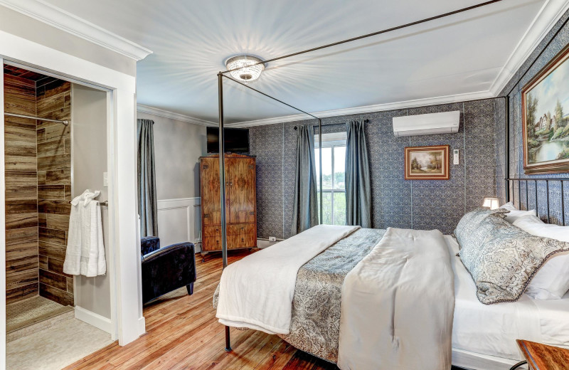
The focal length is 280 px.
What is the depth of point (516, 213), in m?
2.29
